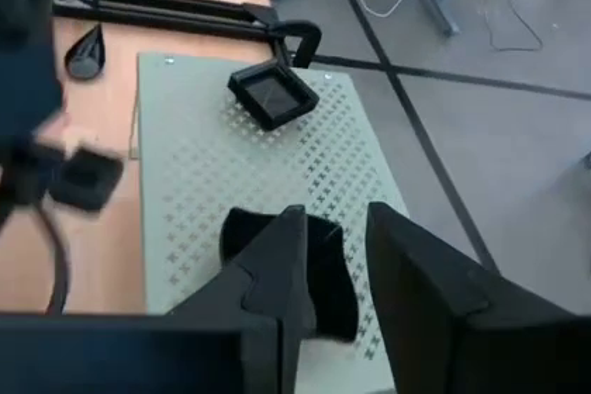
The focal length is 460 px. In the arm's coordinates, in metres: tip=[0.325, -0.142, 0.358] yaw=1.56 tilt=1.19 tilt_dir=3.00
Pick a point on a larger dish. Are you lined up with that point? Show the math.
Larger dish: at (320, 282)
Going straight down, the gripper lands: below the image
Error right in the image ≈ 0.075 m
Error up in the image ≈ 0.099 m
Image right, in the arm's axes = (cos(yaw), sin(yaw)) = (cos(1.56), sin(1.56)) = (0.011, 1.000)
Image up, in the arm's axes = (-sin(yaw), cos(yaw)) = (-1.000, 0.011)
Move = error right * image right + error up * image up = 0.075 * (0.011, 1.000) + 0.099 * (-1.000, 0.011) = (-0.098, 0.076) m
Target = tip + move = (0.325, -0.142) + (-0.098, 0.076) = (0.227, -0.066) m
Distance to move = sqrt((-0.098)^2 + 0.076^2) = 0.124 m
Lined up (within 0.02 m)? 0.124 >= 0.02, so no
